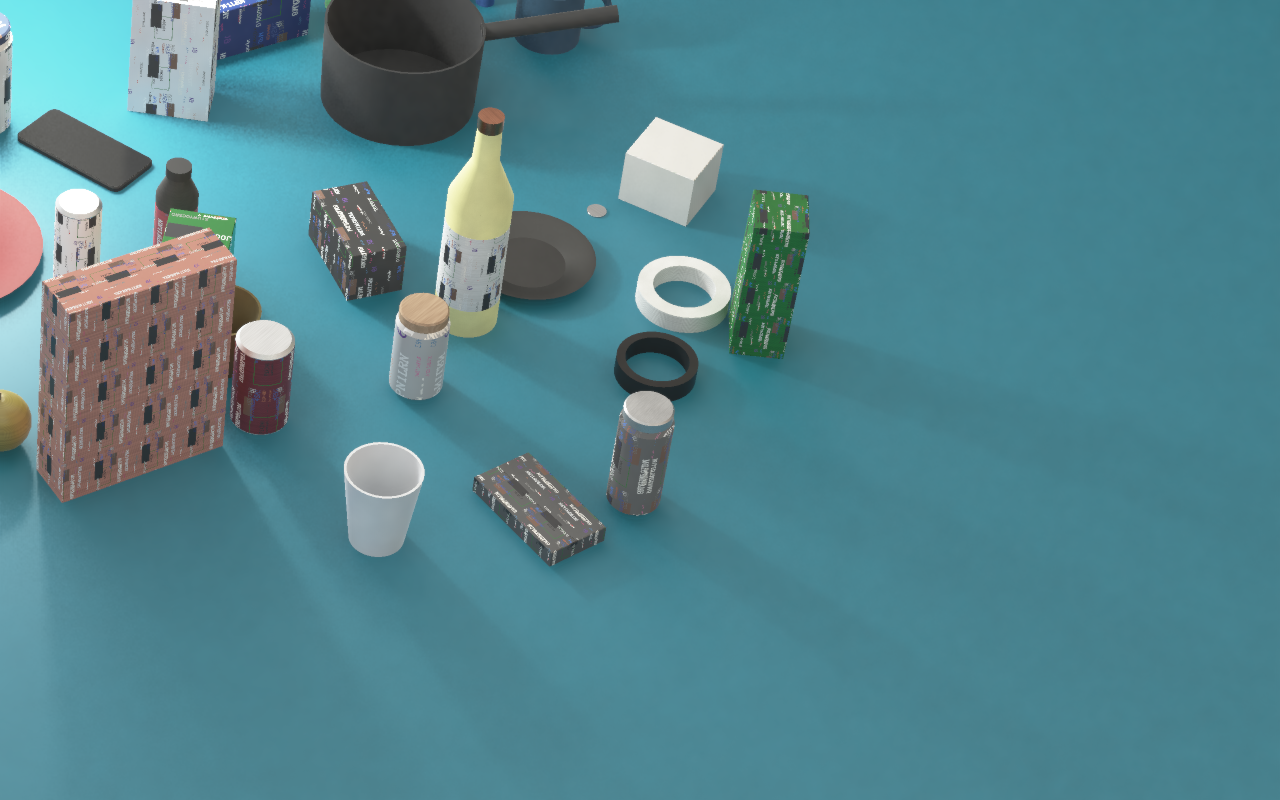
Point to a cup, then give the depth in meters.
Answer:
[381, 496], 3.973 meters

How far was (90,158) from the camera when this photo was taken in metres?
4.471

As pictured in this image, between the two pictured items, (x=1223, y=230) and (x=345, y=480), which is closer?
(x=345, y=480)

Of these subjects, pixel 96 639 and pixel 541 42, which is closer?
pixel 96 639

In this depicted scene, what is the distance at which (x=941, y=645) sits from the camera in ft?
13.334

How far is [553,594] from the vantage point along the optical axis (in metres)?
4.043

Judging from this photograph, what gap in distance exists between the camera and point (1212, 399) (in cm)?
443.0

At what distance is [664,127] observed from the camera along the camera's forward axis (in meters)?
4.557

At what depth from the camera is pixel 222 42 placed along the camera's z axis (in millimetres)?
4643

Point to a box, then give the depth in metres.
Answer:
(539, 509), 4.106 metres

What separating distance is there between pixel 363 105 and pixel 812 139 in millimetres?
580

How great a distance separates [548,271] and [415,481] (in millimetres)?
490

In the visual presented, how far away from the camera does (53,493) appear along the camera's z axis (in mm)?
4056

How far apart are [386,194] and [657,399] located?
59.1 centimetres

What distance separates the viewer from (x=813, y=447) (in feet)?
14.022

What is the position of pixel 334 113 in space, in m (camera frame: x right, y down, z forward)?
(-0.379, -0.356, 4.593)

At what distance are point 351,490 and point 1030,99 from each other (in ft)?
4.165

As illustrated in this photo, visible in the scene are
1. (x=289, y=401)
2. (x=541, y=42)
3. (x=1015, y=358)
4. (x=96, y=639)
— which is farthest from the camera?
(x=541, y=42)

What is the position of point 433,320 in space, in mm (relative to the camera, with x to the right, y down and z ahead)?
(-233, -90, 4169)
